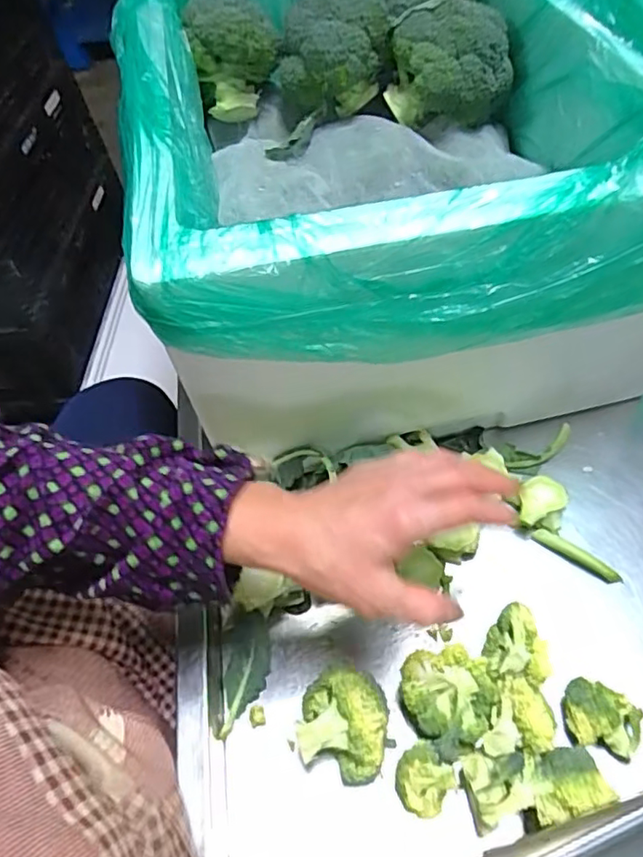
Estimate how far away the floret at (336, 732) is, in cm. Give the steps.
Endpoints: (344, 667), (344, 785)
True span ~ 7.9 cm
Apparent span = 785 - 667 = 118 px
Focal length ~ 580 px
Distance = focal length * true span / apparent span = 580 * 7.9 / 118 = 38.8 cm
